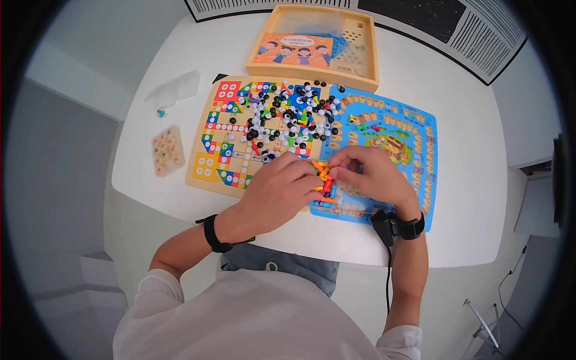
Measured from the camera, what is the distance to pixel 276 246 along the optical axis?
347 mm

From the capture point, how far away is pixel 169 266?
0.887ft

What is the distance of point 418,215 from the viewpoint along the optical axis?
237mm

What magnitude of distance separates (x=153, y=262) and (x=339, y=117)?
1.564 feet

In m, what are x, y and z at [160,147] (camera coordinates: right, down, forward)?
(-0.315, -0.086, 0.380)

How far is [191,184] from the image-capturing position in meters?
0.381

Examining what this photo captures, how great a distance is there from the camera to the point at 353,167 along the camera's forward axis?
31.7 centimetres

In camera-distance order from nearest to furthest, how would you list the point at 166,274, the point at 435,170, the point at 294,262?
the point at 166,274, the point at 435,170, the point at 294,262

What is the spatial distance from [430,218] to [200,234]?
478 millimetres

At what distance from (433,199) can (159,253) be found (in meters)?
0.589

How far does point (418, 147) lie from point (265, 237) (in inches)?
15.32

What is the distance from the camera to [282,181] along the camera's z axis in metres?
0.248

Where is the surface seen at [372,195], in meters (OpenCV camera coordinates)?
(0.136, 0.022, 0.264)

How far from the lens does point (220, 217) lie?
278 mm

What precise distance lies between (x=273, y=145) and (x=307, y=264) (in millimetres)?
340

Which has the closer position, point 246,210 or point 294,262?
point 246,210

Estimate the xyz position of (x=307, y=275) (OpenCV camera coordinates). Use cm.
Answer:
(5.9, 25.0, 44.4)

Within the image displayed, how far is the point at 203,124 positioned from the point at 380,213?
0.421 m

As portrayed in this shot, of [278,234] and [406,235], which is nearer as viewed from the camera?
[406,235]

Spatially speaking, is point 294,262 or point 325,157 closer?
point 325,157

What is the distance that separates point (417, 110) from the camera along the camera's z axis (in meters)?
0.343

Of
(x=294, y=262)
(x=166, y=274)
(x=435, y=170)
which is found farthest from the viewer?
(x=294, y=262)

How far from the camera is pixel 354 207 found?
0.341 meters
